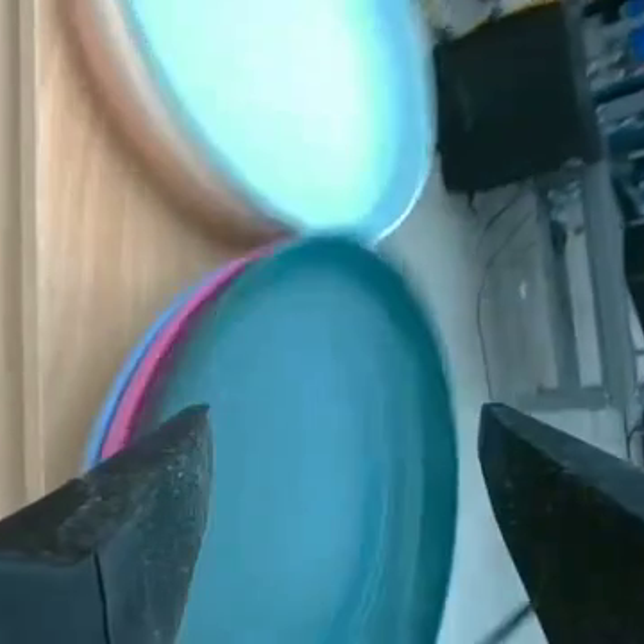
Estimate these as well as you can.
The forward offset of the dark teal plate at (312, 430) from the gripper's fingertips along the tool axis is 101 mm.
